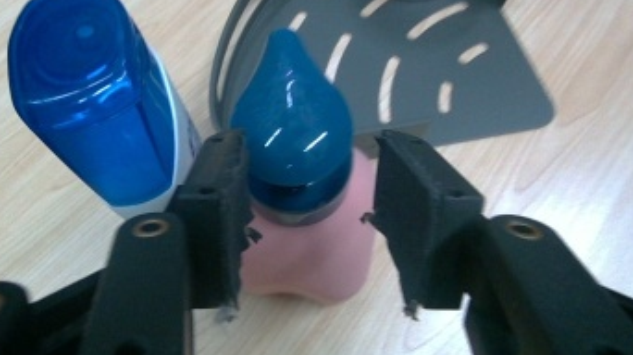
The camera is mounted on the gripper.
Query: Before I go further, how long is the blue teardrop cap at pixel (293, 117)?
(1) 8 cm
(2) 14 cm
(3) 23 cm
(4) 5 cm
Result: 4
Query: Grasp planning: width of the blue teardrop cap at pixel (293, 117) (cm)?
Result: 3 cm
Query: The blue teardrop cap at pixel (293, 117) is how far from the camera?
(1) 27 cm
(2) 16 cm
(3) 10 cm
Result: 3
Query: What depth would a depth sensor at the camera report for the grey slotted tray at pixel (459, 98)?
(1) 15 cm
(2) 52 cm
(3) 27 cm
Result: 3
